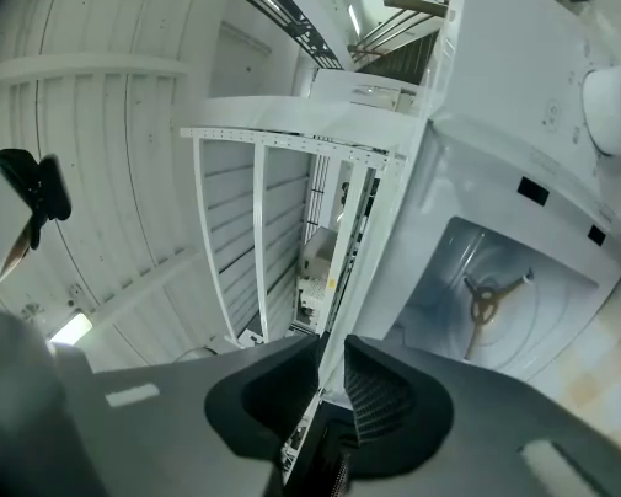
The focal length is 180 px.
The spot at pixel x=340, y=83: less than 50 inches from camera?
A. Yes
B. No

B

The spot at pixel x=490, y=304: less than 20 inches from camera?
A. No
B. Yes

B

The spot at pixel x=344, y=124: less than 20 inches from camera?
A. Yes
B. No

B

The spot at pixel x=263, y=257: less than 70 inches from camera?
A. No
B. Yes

B

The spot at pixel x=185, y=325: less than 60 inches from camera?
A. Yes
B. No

B

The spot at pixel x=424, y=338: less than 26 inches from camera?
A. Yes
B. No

A

